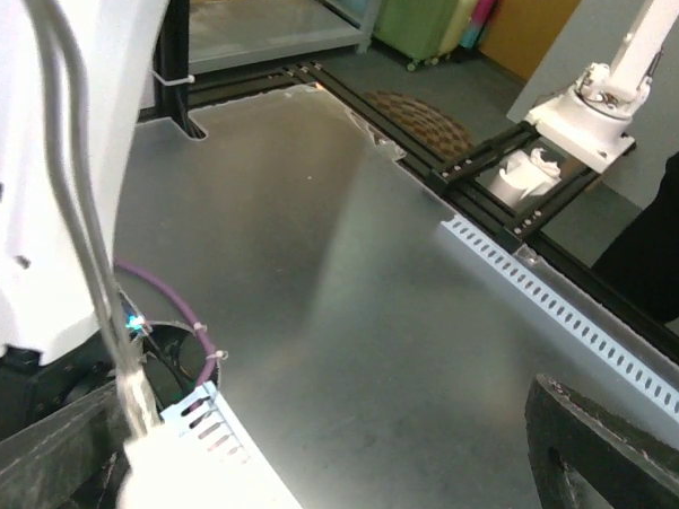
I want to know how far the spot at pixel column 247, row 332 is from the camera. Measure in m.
About 0.383 m from the camera.
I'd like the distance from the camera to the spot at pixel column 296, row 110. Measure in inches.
That's 24.6 in.
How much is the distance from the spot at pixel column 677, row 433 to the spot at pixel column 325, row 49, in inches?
It's about 95.0 in.
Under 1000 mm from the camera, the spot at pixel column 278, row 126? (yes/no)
Yes.
